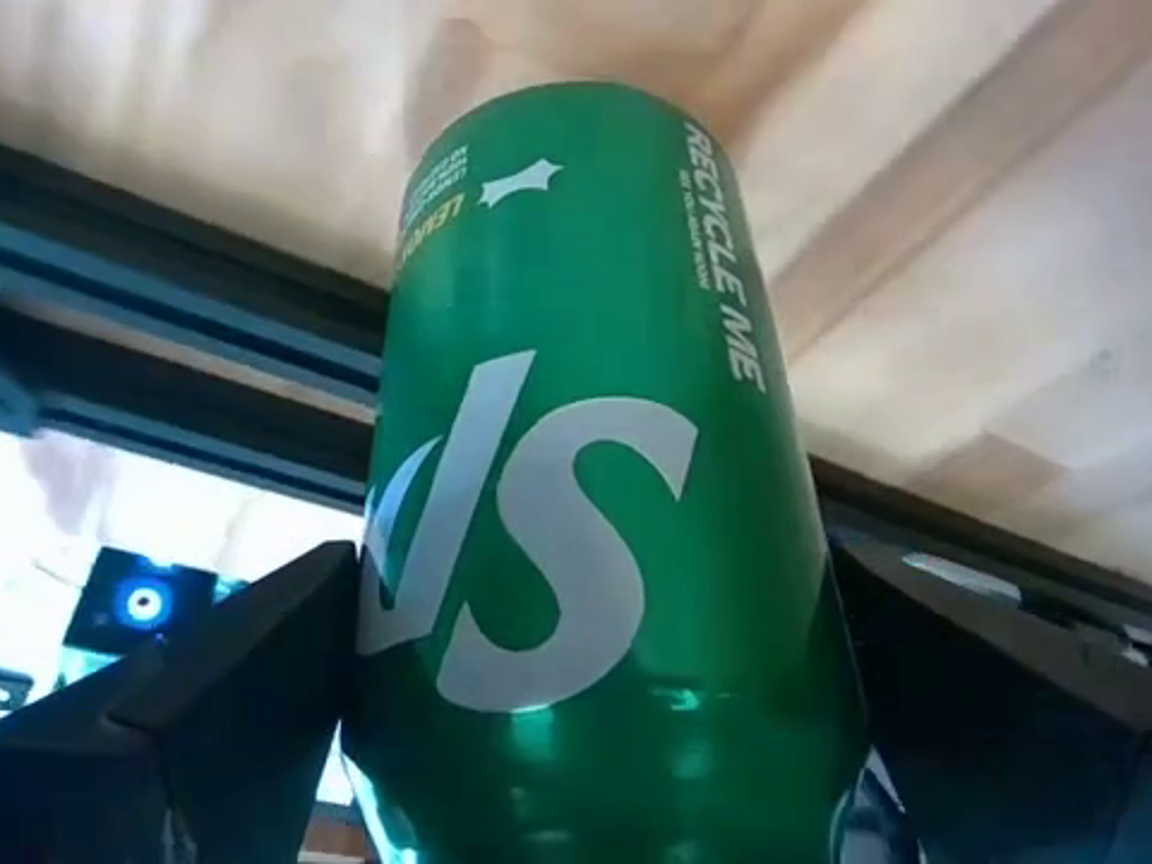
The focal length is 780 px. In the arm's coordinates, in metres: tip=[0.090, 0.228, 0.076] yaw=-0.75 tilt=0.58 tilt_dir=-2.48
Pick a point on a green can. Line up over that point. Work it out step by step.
Green can: at (577, 457)
Spot straight below the gripper: (616, 203)
Offset right in the image ≈ -0.003 m
Offset up in the image ≈ 0.028 m (as if seen from straight overhead; perspective puts the point's pixel below the landing spot)
Image right, in the arm's axes = (cos(yaw), sin(yaw)) = (cos(-0.75), sin(-0.75)) = (0.732, -0.682)
Image up, in the arm's axes = (-sin(yaw), cos(yaw)) = (0.682, 0.732)
Move = offset right × image right + offset up × image up = -0.003 × (0.732, -0.682) + 0.028 × (0.682, 0.732) = (0.017, 0.023) m
Target = tip + move = (0.090, 0.228) + (0.017, 0.023) = (0.107, 0.251) m
Length of the move = √(0.017² + 0.023²) = 0.029 m
Lined up before moving (within 0.02 m)? 0.029 ≥ 0.02, so no
